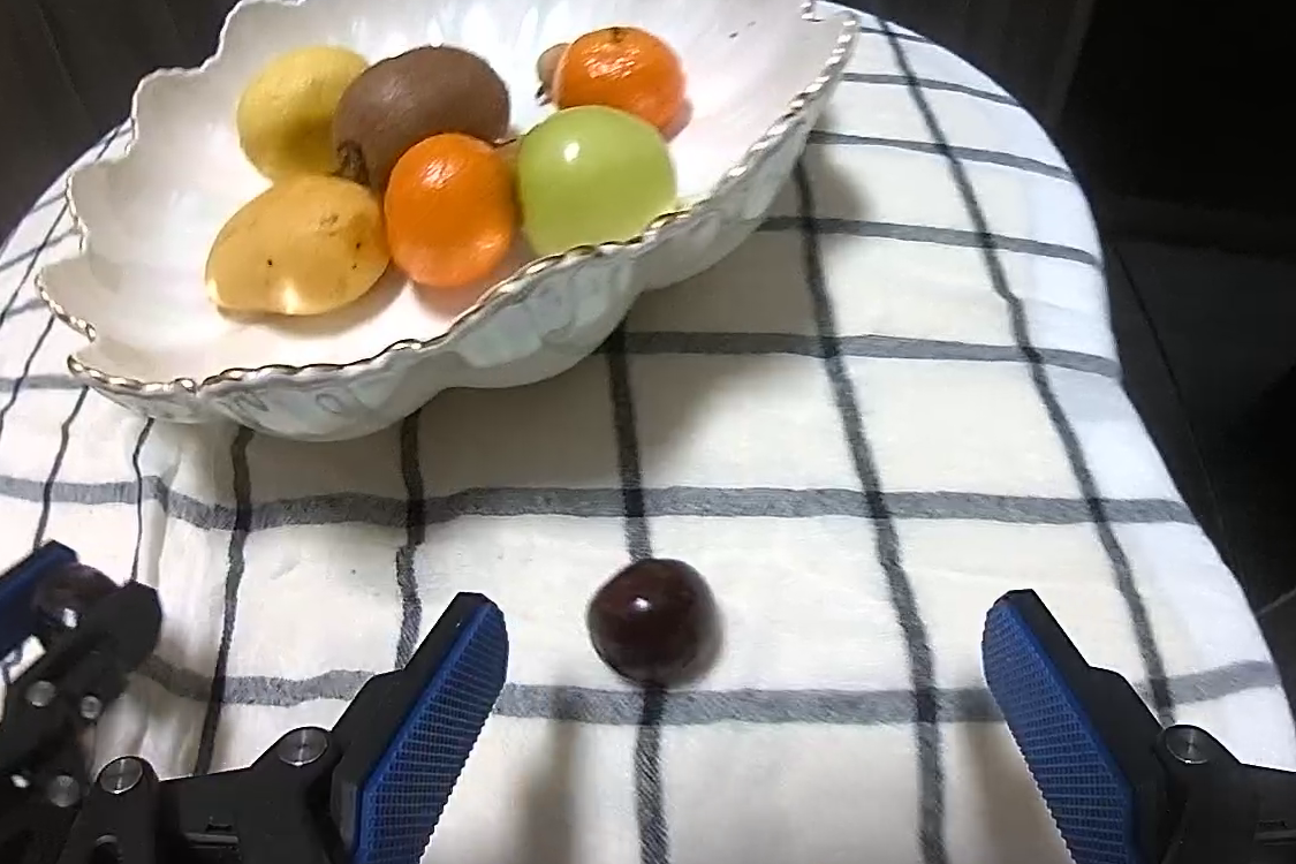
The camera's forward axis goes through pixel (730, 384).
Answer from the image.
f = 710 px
Suppose the camera sits at the origin with axes x right, y down, z forward. Where, in inches, is the kiwi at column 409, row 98?
=> (-4.3, -3.9, 7.8)
Relative to the camera, where is the lemon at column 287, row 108? Axes are x right, y down, z forward; units are inches.
=> (-6.5, -4.2, 8.0)
What is the 3D position of the dark cherry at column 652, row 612 relative to the camera, given as x, y, z in inches with axes x right, y down, z forward?
=> (-0.7, 1.6, 5.4)
